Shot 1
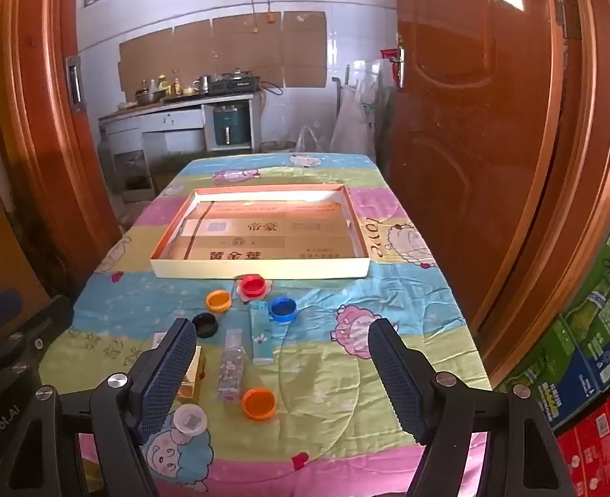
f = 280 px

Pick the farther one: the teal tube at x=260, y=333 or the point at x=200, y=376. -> the teal tube at x=260, y=333
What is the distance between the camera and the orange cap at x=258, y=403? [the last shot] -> 0.227 m
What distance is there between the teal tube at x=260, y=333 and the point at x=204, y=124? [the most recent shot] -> 1.778 m
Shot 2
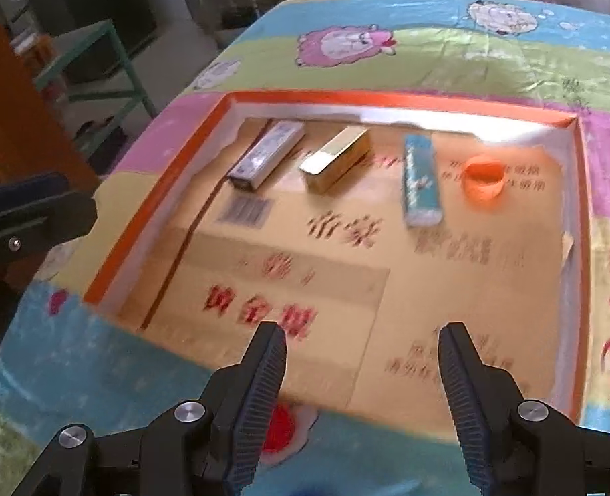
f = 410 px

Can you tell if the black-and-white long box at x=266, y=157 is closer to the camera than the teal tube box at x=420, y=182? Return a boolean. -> false
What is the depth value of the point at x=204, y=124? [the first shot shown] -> 1.680 m
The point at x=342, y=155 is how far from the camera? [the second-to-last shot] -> 0.802 m
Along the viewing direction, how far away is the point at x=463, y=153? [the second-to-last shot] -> 0.654 m
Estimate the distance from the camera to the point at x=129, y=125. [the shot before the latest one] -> 1.614 m
